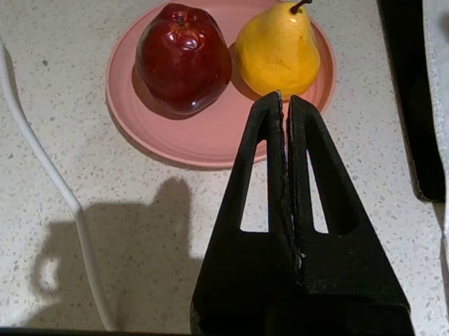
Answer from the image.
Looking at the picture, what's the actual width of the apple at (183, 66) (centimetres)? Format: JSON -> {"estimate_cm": 7.1}
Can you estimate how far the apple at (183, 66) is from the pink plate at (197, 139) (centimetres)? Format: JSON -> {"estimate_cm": 7.4}
